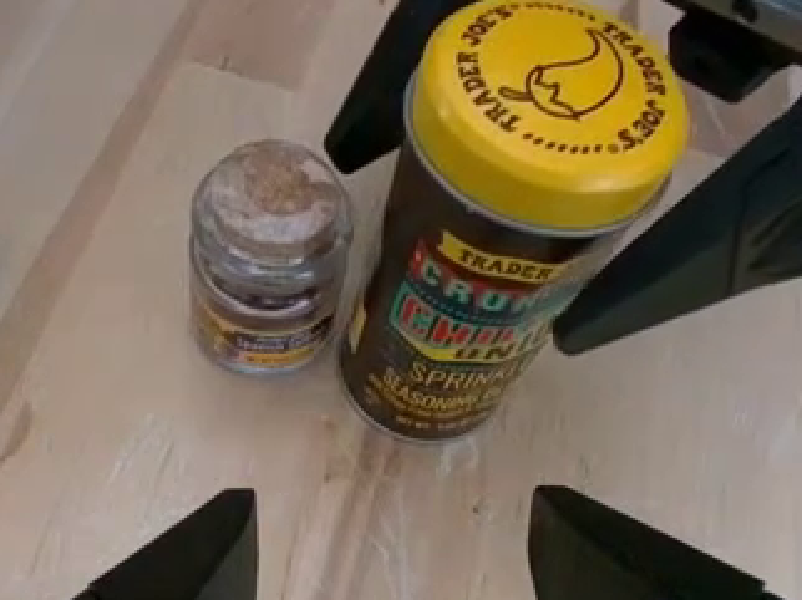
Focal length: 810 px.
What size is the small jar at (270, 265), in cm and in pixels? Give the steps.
Physical span ≈ 6.2 cm
Endpoints: (270, 140), (270, 372)
Span in the image = 372 - 140 = 232 px
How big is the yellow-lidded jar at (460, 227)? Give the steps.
Physical span ≈ 10.6 cm
Endpoints: (347, 379), (616, 21)
Span in the image = √((616 - 347)² + (379 - 21)²) = 448 px
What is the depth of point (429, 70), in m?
0.143
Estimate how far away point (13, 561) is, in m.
0.203
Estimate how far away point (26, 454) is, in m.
0.215
